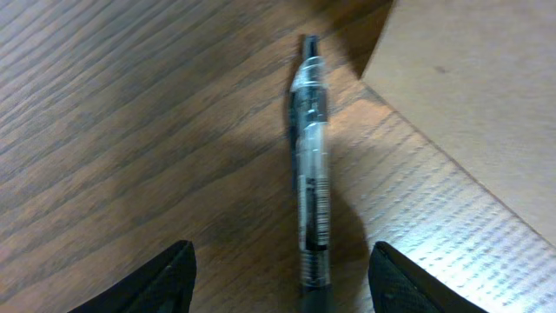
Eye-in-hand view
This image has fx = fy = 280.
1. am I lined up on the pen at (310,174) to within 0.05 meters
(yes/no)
Yes
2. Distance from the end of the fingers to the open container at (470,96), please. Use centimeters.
My estimate: 7.3 centimeters.
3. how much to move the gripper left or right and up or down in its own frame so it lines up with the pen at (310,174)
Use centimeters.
It's 1.1 centimeters to the right and 2.3 centimeters up.
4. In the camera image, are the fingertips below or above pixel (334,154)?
In the camera image, the fingertips are below pixel (334,154).
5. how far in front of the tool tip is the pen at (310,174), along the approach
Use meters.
0.015 meters along the approach axis.
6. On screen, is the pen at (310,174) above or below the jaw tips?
The pen at (310,174) appears above the jaw tips in the photo.
